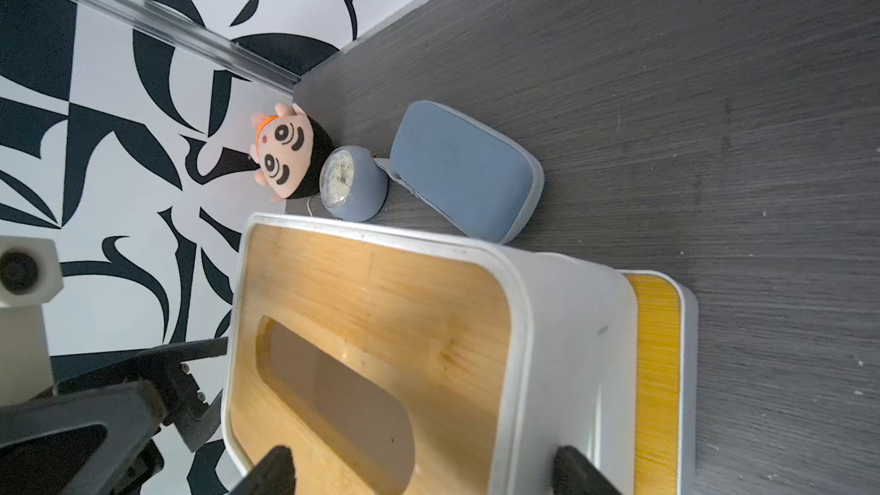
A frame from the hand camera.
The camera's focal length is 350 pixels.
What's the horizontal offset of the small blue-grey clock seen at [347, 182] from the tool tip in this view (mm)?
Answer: 98 millimetres left
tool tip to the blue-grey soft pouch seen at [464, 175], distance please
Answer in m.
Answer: 0.254 metres
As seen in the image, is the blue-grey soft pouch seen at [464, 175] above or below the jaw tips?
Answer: above
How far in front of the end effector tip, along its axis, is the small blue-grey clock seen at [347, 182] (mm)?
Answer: 352 millimetres
